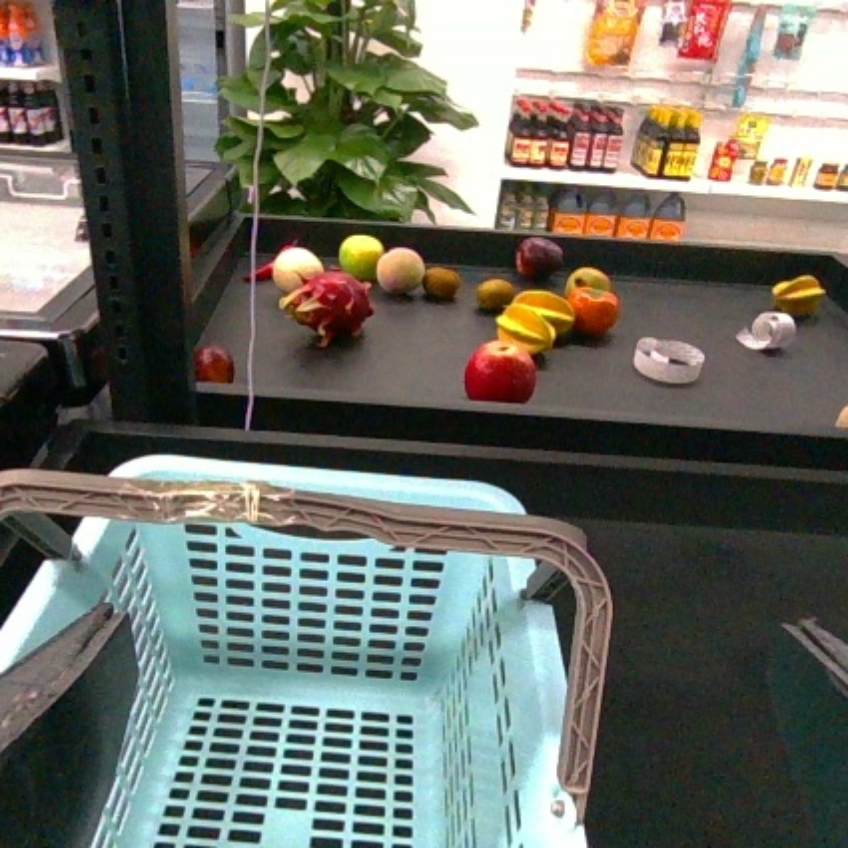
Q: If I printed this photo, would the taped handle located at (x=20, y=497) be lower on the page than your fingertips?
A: no
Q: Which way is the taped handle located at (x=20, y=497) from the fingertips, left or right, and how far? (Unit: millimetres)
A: left: 158
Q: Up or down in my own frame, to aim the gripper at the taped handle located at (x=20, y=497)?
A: down
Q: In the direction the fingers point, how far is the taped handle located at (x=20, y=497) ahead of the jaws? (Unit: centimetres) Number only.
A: 21.0
